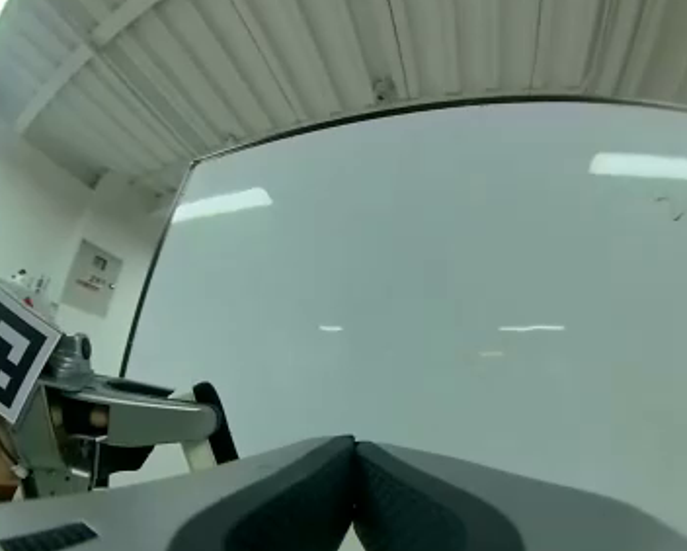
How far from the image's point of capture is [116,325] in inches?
87.44

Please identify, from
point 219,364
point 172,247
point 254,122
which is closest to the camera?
point 219,364

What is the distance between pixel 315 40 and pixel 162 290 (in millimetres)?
1456

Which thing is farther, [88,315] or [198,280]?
[88,315]

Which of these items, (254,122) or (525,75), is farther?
(254,122)

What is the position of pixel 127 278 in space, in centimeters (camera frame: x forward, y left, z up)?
(232.6, 191.7, 0.0)

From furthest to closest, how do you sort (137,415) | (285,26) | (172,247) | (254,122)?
(254,122)
(285,26)
(172,247)
(137,415)

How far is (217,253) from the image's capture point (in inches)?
18.94

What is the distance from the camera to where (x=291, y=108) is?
5.597ft

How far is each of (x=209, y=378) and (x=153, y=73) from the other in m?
1.95

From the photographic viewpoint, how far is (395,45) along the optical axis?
127.7 centimetres

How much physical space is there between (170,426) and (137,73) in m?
2.13

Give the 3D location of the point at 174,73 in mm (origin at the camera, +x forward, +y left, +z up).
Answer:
(1445, 991, 1192)

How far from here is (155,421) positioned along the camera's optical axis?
0.16 metres

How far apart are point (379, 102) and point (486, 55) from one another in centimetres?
64.6

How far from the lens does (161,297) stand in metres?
0.49

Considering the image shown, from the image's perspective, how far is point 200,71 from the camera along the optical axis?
4.747 feet

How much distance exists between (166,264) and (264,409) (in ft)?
1.12

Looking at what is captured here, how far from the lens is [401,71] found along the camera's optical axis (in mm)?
1408

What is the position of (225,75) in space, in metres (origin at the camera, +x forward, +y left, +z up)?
(1.484, 0.680, 1.151)

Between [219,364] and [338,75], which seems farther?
[338,75]

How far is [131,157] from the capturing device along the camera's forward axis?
2.08m

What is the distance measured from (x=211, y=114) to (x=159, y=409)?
209.7 centimetres
